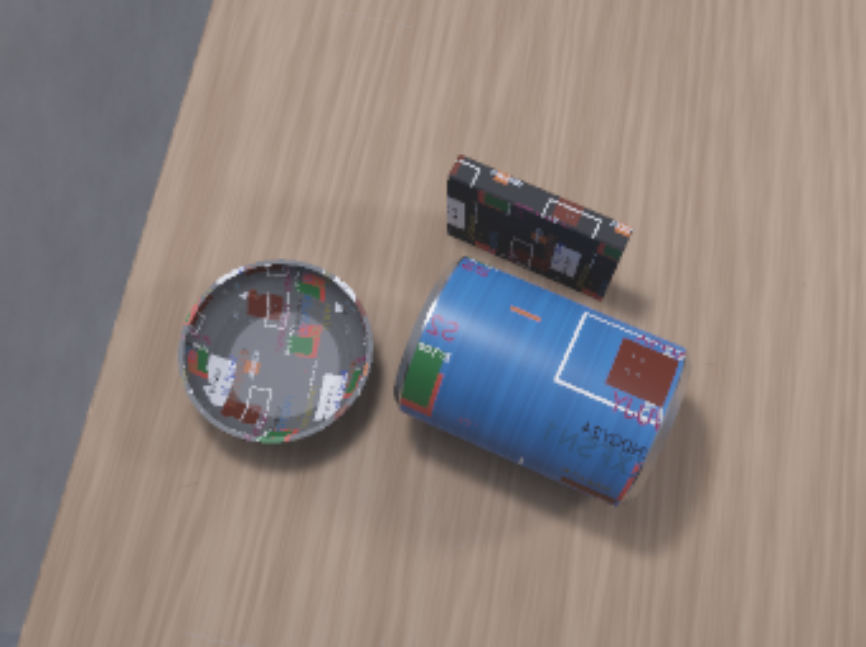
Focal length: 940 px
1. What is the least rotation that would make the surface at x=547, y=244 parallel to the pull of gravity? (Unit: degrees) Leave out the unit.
0
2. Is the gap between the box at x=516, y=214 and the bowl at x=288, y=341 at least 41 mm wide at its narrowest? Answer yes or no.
yes
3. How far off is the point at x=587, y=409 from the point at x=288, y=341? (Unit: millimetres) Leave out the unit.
156
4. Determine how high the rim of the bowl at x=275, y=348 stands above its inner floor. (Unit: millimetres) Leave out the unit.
23
